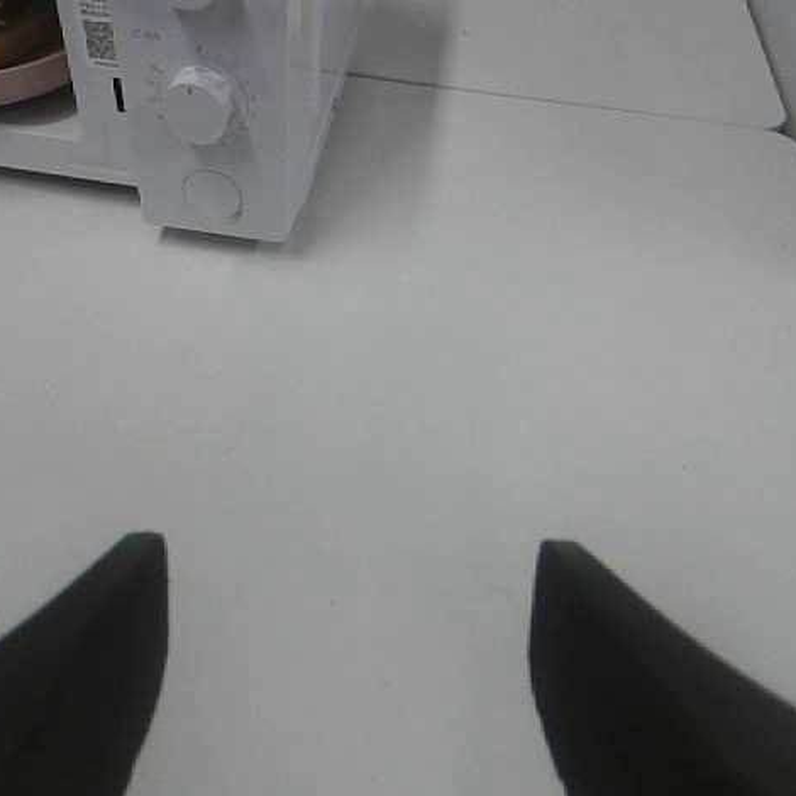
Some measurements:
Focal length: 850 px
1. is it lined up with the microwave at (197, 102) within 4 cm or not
No
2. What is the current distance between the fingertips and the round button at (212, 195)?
40.5 cm
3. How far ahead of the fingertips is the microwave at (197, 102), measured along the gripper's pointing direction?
35.4 cm
